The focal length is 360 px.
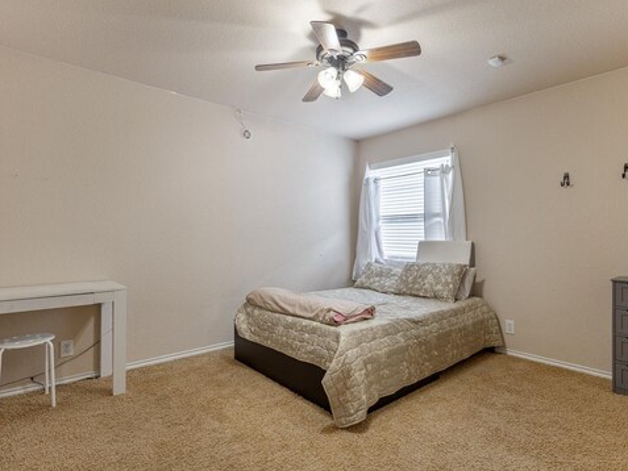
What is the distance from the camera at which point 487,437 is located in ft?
6.53

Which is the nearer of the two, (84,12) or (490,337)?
(84,12)

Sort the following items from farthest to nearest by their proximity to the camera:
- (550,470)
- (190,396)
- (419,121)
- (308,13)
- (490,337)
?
(419,121), (490,337), (190,396), (308,13), (550,470)

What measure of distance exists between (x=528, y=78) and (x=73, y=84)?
3.71 meters

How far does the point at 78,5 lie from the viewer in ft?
6.98

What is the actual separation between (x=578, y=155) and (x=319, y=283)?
2.98m

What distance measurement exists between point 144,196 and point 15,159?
0.89 meters

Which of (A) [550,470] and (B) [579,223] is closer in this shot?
(A) [550,470]

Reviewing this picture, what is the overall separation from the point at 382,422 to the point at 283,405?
67cm

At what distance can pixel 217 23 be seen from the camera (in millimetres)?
2268

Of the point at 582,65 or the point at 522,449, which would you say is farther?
the point at 582,65

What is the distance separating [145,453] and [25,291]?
55.3 inches

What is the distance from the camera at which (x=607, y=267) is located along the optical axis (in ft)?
9.26

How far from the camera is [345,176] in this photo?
15.8 ft

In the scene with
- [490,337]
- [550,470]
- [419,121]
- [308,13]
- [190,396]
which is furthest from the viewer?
[419,121]

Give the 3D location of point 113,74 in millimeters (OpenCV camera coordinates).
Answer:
(-1658, -1342, 3021)

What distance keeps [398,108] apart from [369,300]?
1993mm

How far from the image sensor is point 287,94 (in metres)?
3.36

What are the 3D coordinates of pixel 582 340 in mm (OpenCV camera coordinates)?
(2283, 888, 2941)

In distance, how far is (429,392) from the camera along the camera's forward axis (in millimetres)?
2588

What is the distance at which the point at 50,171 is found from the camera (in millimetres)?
2787

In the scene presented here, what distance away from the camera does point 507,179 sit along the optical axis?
11.3ft

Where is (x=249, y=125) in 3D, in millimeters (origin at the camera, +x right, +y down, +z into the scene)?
(-685, -1183, 3856)
